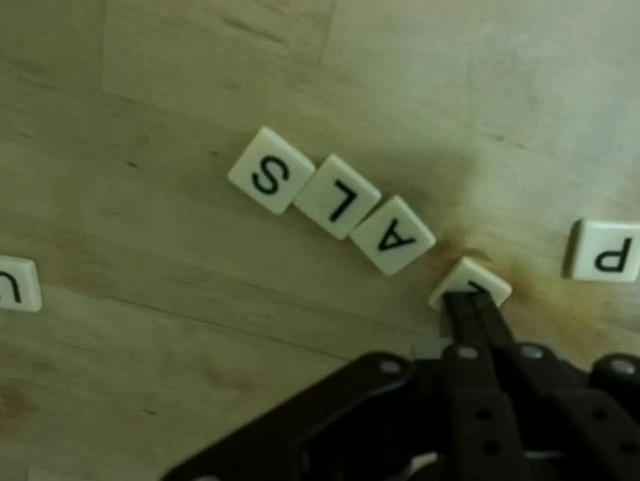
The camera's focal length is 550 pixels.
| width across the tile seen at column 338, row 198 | 2 cm |
